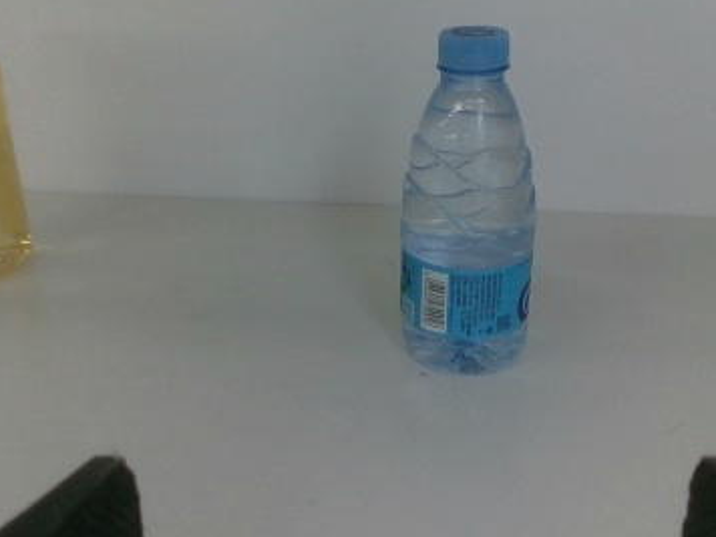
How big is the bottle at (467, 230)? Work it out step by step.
Physical size: about 16.3 cm
Opposite edges: (467, 27), (467, 373)
Size in the image = 373 - 27 = 346 px
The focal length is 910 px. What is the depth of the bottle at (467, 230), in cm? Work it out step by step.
Depth = focal length * physical size / size in the image = 910 * 16.3 / 346 = 42.9 cm
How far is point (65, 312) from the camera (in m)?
0.52
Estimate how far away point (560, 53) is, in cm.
59.0
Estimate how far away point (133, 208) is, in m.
0.66
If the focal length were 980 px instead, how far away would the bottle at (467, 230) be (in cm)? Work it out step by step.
Depth = focal length * physical size / size in the image = 980 * 16.3 / 346 = 46.2 cm
